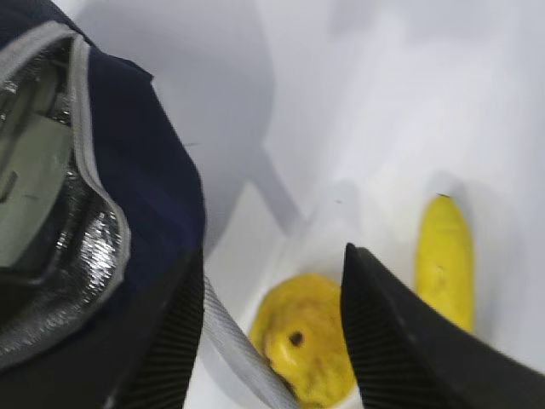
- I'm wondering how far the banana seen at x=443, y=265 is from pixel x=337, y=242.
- 65 mm
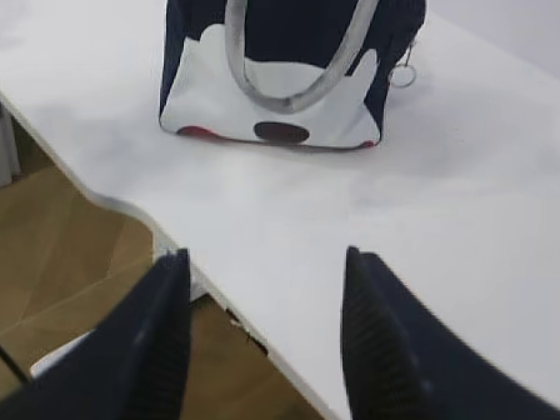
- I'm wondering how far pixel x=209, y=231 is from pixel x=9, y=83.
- 297 mm
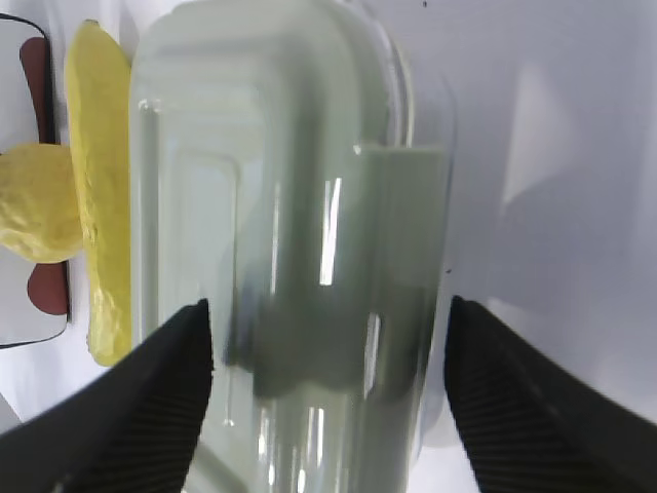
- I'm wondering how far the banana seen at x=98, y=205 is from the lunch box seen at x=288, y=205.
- 180 mm
